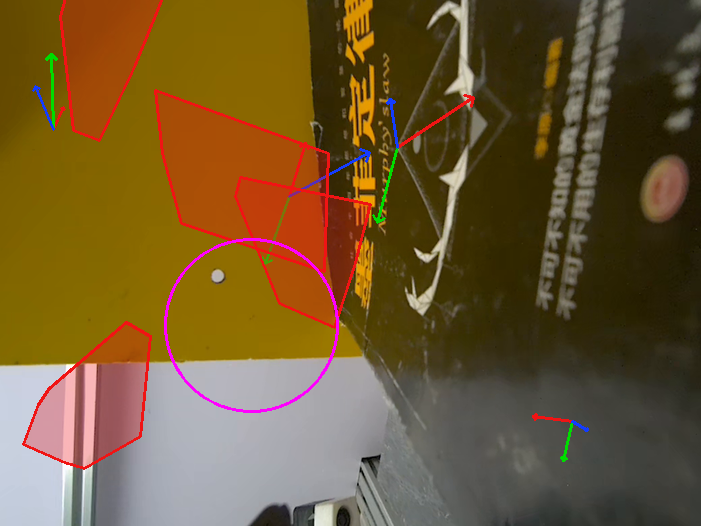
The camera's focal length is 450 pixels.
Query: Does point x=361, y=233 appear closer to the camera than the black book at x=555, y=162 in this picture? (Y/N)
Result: N
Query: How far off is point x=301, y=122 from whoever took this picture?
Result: 23.4 centimeters
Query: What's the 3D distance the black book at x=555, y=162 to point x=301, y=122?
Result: 17.6 centimeters
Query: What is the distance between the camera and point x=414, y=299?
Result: 13.8 centimeters
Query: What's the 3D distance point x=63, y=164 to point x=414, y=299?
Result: 15.5 centimeters
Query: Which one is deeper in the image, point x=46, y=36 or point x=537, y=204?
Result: Point x=46, y=36
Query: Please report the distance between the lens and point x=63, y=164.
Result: 20.6 centimeters
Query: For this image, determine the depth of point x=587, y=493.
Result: 6.8 centimeters
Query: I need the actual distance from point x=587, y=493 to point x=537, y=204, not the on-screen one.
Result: 4.7 centimeters
